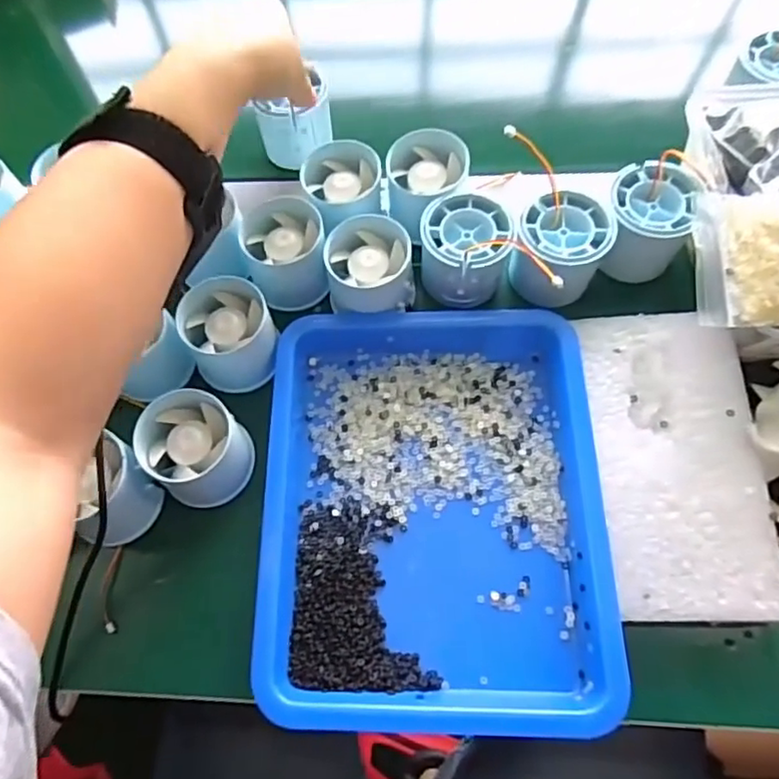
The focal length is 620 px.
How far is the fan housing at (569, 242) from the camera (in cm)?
37.8
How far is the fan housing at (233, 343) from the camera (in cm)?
36.8
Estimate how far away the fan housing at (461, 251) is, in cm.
38.1
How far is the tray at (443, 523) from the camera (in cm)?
33.4
